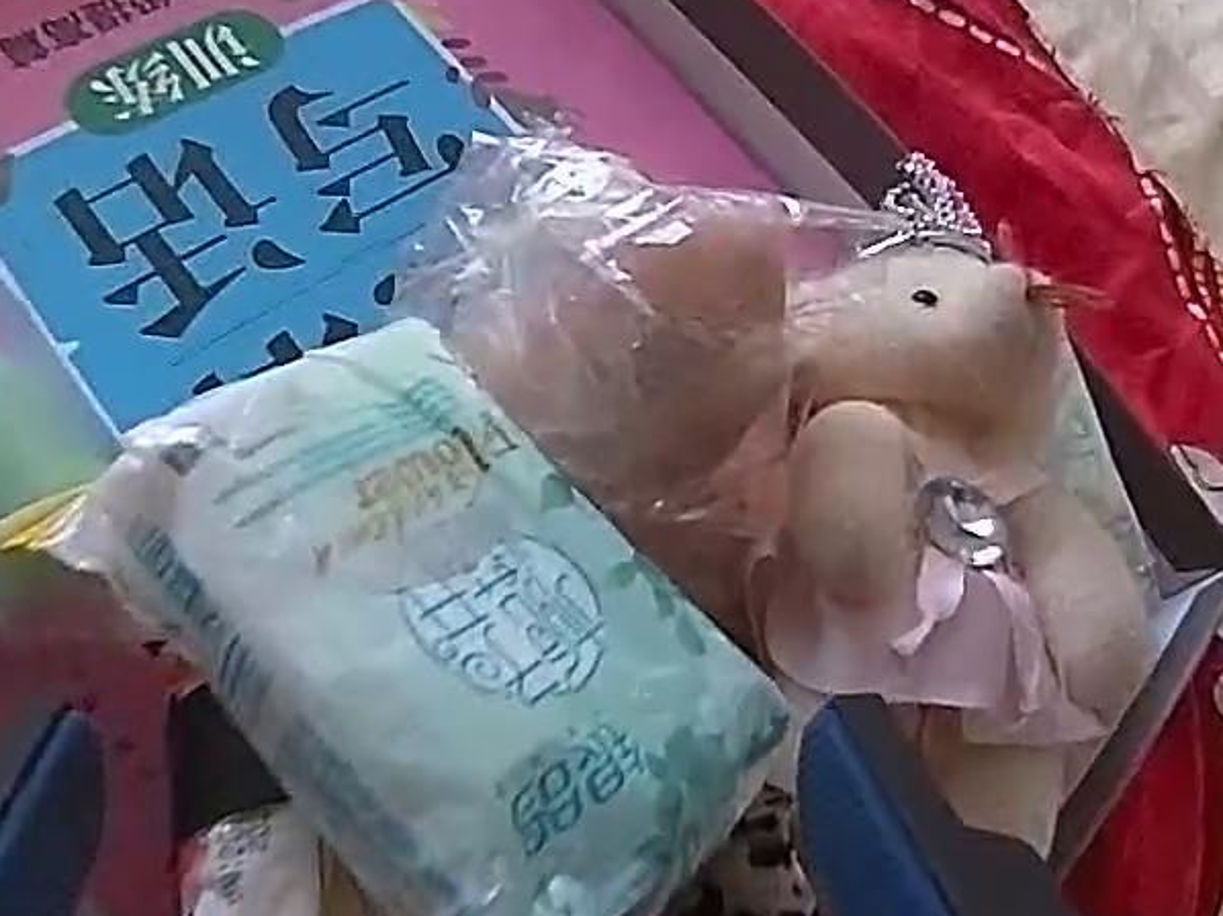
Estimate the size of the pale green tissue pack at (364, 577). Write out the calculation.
Real size ≈ 7.6 cm
Opposite edges: (195, 401), (670, 895)
Size in pixels = √((670 − 195)² + (895 − 401)²) = 685 px
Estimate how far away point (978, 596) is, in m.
0.165
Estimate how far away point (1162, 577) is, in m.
0.252
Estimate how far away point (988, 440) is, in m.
0.184
